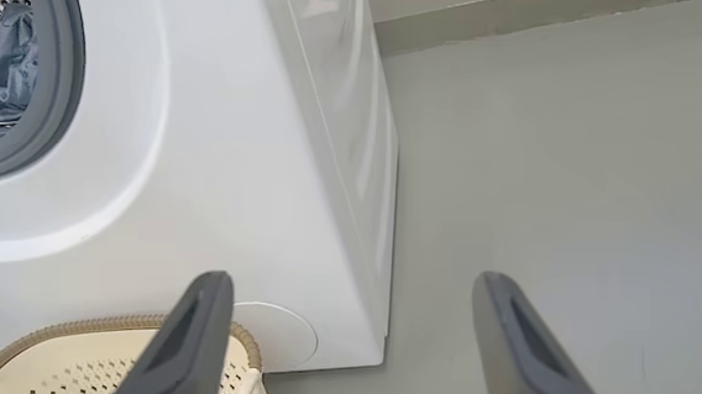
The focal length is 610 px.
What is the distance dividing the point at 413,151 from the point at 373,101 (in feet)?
0.63

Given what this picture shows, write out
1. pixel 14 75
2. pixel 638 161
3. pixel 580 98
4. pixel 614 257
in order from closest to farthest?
pixel 14 75 < pixel 614 257 < pixel 638 161 < pixel 580 98

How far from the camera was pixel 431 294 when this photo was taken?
0.62 metres

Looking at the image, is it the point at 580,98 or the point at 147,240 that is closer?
the point at 147,240

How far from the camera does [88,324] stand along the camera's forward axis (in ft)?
1.80

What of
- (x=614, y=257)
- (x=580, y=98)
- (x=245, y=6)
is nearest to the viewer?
(x=245, y=6)

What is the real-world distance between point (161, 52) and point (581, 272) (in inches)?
17.34

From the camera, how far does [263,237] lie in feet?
1.55

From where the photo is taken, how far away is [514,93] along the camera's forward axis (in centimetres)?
88.1

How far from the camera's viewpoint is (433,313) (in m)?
0.60

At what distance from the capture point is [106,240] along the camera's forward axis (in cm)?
49.1

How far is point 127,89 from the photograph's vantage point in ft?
1.38

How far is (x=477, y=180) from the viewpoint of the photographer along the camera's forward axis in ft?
2.45

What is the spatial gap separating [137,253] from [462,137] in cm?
48.2

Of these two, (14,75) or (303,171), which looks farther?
(14,75)

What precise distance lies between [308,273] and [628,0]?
2.470 ft

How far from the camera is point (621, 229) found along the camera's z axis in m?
0.63

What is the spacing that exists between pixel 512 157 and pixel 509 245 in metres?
0.16

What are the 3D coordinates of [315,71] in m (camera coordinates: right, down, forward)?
(-0.026, -0.093, 0.448)

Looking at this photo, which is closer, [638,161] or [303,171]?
[303,171]

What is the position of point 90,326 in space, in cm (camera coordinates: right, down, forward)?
(-23.6, 11.9, 54.5)

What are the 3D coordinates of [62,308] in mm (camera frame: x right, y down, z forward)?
(-266, 103, 552)

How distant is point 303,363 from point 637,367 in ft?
0.94
